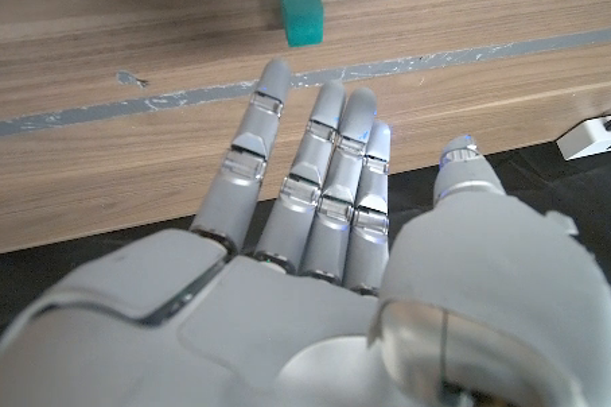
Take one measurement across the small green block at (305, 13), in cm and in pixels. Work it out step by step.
Actual span ≈ 2.7 cm
Endpoints: (283, 16), (323, 12)
Apparent span = √((323 - 283)² + (16 - 12)²) = 40 px
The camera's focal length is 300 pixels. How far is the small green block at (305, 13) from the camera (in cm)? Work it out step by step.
Depth = focal length · actual span / apparent span = 300 · 2.7 / 40 = 20.2 cm
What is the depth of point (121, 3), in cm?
19.0
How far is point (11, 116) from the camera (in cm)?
24.4
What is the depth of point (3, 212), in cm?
36.0
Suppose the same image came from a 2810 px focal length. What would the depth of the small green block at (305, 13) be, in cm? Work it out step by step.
Depth = focal length · actual span / apparent span = 2810 · 2.7 / 40 = 189.7 cm
